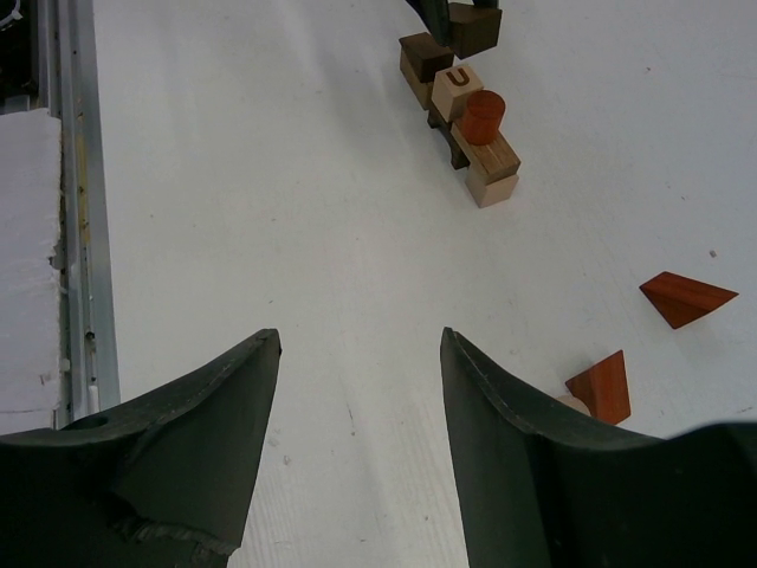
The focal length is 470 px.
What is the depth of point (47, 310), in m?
0.349
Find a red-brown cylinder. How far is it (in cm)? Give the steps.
Location: (485, 107)
Edges: (476, 145), (489, 91)
Size in the image = √((489 − 476)² + (145 − 91)²) = 56 px
True size ≈ 4.0 cm
Distance = focal length × true size ÷ size in the image = 470 × 4.0 ÷ 56 = 33.6 cm
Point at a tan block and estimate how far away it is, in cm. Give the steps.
Location: (455, 82)
Edges: (434, 104), (476, 76)
Size in the image = √((476 − 434)² + (104 − 76)²) = 50 px
True size ≈ 4.0 cm
Distance = focal length × true size ÷ size in the image = 470 × 4.0 ÷ 50 = 37.6 cm
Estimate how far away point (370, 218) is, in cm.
39.0
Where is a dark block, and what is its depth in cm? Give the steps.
Location: (474, 24)
Edges: (451, 30), (498, 30)
Size in the image = 498 − 451 = 47 px
True size ≈ 3.2 cm
Distance = focal length × true size ÷ size in the image = 470 × 3.2 ÷ 47 = 32.0 cm
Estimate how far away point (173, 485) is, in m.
0.075
